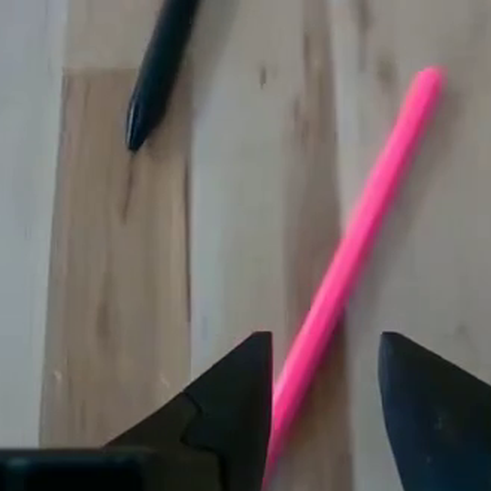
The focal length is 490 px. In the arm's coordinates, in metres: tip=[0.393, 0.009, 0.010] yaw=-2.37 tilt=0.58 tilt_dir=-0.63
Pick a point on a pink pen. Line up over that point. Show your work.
Pink pen: pixel (305, 355)
Spot straight below the gripper: (336, 361)
Offset right in the image ≈ -0.009 m
Offset up in the image ≈ 0.001 m
Image right, in the arm's axes = (cos(yaw), sin(yaw)) = (cos(-2.37), sin(-2.37)) = (-0.717, -0.697)
Image up, in the arm's axes = (-sin(yaw), cos(yaw)) = (0.697, -0.717)
Move = offset right × image right + offset up × image up = -0.009 × (-0.717, -0.697) + 0.001 × (0.697, -0.717) = (0.007, 0.006) m
New position = tip + move = (0.393, 0.009) + (0.007, 0.006) = (0.400, 0.015) m
Length of the move = √(0.007² + 0.006²) = 0.009 m
Already lined up (within 0.02 m)? 0.009 < 0.02, so yes
